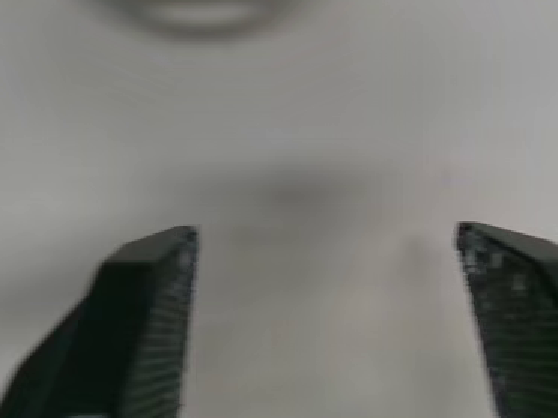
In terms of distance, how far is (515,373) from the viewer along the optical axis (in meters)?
0.082

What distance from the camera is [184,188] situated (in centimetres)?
11.2

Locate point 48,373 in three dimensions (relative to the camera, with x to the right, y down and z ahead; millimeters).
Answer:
(-26, 18, 65)

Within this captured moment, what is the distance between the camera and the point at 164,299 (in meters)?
0.077

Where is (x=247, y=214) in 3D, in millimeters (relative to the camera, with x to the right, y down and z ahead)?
(-6, 1, 110)

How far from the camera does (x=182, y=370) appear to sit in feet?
0.267

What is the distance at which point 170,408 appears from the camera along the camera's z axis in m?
0.078

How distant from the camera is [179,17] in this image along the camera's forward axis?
119mm

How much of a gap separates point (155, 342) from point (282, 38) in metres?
0.073

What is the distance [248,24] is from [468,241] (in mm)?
62

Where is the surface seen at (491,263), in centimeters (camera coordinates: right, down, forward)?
(3.2, 0.8, 8.9)

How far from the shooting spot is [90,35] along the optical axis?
0.114 meters

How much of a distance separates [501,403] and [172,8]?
0.309ft

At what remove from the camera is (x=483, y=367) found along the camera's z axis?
3.57 inches

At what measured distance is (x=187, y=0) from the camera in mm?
121
